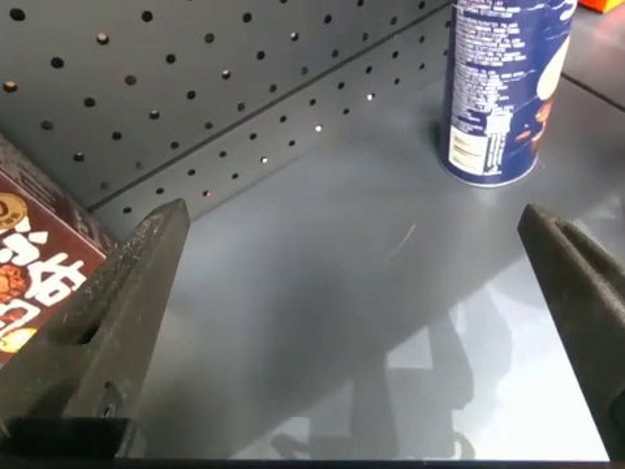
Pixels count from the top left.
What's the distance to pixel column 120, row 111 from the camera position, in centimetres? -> approx. 24.0 cm
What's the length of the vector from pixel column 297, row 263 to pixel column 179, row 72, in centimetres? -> approx. 13.4 cm
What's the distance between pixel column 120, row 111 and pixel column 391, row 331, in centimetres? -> approx. 19.6 cm
